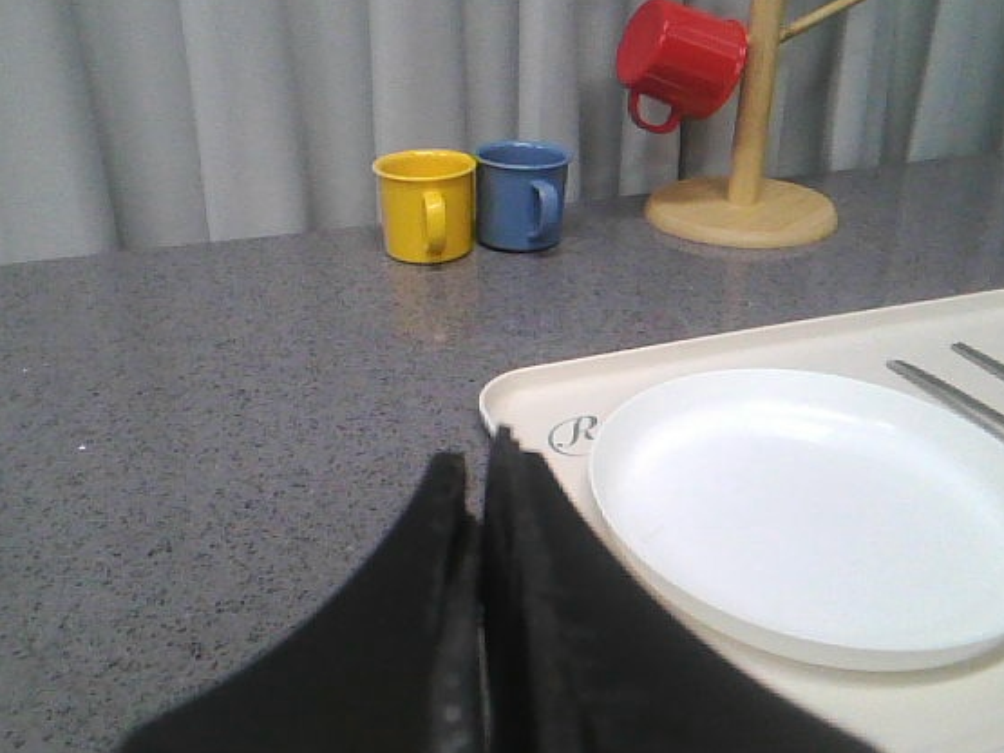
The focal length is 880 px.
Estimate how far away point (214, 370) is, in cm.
50.5
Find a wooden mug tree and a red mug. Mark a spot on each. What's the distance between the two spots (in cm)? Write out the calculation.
Wooden mug tree: at (746, 209), depth ≈ 71.0 cm
Red mug: at (681, 55), depth ≈ 62.0 cm
Difference across the image ≈ 12.0 cm
Depth difference = 71.0 - 62.0 = 9.0 cm
Distance = √(difference across the image² + depth difference²) = √(12.0² + 9.0²) = 15.0 cm
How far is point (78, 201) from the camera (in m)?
0.649
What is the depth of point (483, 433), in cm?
43.9
